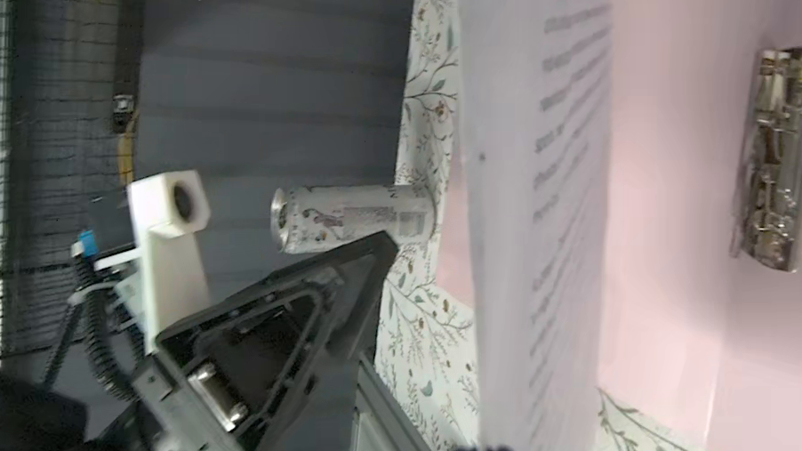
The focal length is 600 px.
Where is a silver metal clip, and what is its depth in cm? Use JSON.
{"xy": [790, 69], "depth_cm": 28.4}
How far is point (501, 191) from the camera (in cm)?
8.8
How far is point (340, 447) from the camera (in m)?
0.770
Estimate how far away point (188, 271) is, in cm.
31.0
